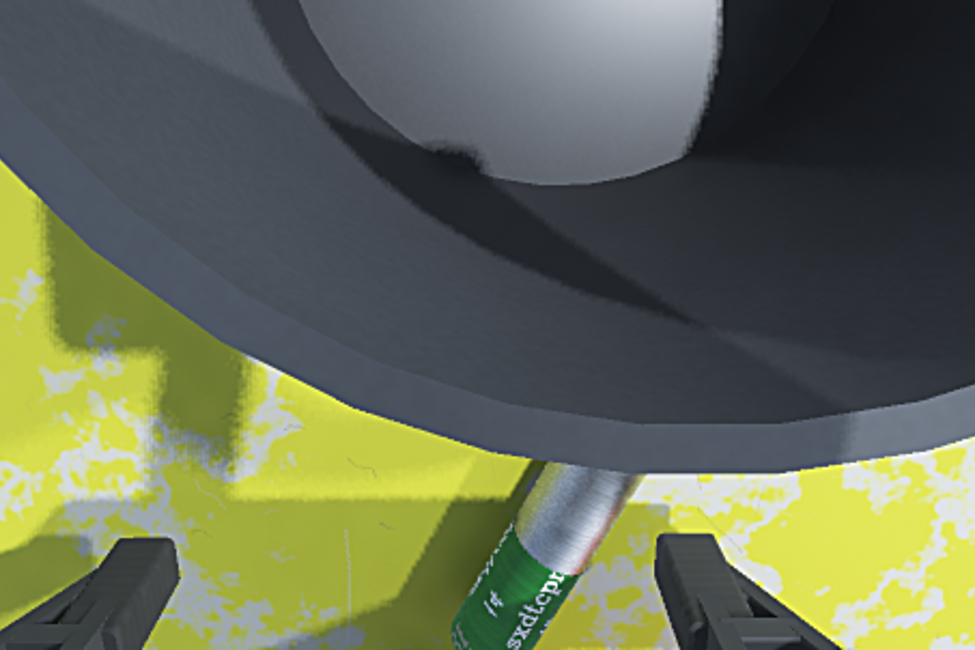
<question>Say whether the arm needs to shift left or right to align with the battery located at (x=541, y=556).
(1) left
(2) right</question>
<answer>(2) right</answer>
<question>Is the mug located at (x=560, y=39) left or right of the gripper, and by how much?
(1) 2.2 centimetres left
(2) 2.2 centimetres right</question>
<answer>(2) 2.2 centimetres right</answer>
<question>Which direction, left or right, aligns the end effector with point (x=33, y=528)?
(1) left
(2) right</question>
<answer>(1) left</answer>
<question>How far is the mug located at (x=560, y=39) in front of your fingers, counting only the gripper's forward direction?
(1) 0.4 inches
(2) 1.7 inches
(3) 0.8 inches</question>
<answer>(1) 0.4 inches</answer>
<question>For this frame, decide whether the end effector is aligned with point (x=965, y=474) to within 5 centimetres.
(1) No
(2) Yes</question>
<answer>(1) No</answer>
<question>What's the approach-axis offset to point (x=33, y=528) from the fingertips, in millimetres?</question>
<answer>15 millimetres</answer>
